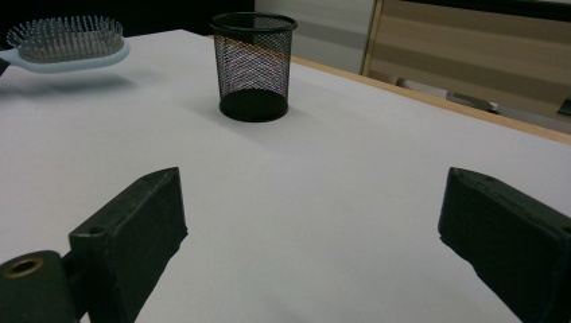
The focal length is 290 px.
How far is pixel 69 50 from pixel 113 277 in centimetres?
38.4

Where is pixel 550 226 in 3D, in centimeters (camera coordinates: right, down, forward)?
(5.7, 1.4, 6.3)

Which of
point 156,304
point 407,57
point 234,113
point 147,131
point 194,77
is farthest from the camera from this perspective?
point 407,57

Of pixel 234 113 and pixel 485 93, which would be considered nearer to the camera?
pixel 234 113

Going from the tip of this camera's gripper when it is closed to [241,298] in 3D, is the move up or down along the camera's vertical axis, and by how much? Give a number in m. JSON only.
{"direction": "down", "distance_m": 0.068}

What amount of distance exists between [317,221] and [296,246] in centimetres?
2.8

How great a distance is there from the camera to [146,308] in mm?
149

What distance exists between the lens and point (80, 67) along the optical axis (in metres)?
0.34

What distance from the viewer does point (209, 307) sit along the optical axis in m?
0.15

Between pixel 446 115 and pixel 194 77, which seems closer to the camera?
pixel 446 115

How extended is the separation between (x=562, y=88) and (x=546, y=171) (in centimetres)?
114.5

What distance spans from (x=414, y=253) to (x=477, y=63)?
4.350 feet

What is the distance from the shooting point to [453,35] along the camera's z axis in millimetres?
1212

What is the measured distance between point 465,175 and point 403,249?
0.12 metres

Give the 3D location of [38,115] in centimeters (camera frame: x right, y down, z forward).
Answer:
(-26.4, -4.9, 31.2)

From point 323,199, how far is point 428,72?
1.35 m

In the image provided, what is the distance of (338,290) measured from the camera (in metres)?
0.17

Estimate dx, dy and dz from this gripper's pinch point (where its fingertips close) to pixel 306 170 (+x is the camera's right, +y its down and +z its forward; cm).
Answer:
(1.0, 0.2, 14.6)

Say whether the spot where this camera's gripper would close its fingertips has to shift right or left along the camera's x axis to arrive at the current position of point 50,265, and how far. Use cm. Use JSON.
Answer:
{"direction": "left", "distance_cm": 5.5}

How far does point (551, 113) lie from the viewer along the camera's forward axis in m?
1.13

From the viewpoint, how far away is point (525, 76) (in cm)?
112.4

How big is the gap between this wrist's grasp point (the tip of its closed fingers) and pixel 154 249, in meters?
0.06

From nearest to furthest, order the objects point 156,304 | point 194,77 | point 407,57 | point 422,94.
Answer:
point 156,304, point 194,77, point 422,94, point 407,57

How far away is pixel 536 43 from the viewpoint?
41.77 inches

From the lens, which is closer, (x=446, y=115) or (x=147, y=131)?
(x=147, y=131)

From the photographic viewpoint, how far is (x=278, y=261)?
0.18 m

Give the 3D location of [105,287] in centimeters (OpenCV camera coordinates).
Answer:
(-3.7, 2.6, 6.0)
